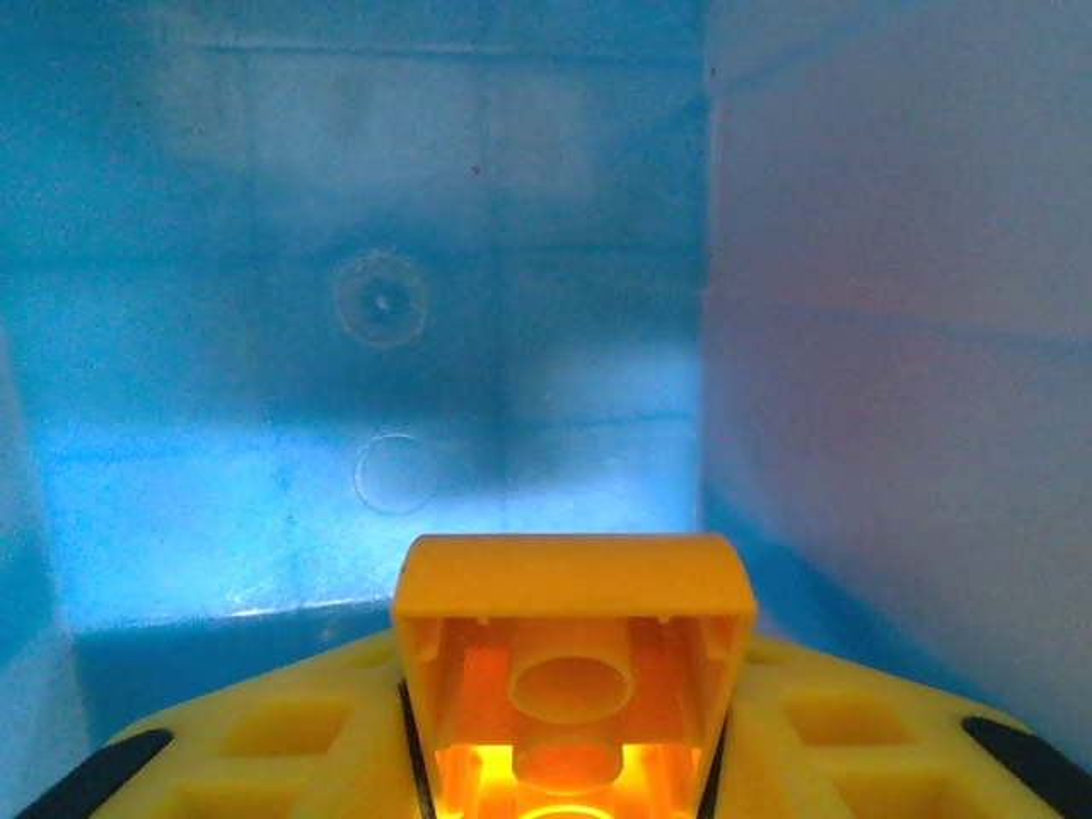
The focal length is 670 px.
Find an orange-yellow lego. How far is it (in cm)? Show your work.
Position in the image: (572, 642)
Edges: (406, 677), (739, 677)
Size in pixels = 739 - 406 = 333 px
Actual size ≈ 3.3 cm
Distance = focal length × actual size / size in pixels = 670 × 3.3 / 333 = 6.6 cm
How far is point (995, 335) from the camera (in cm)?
6.7
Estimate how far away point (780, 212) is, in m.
0.104
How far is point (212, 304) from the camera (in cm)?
11.5
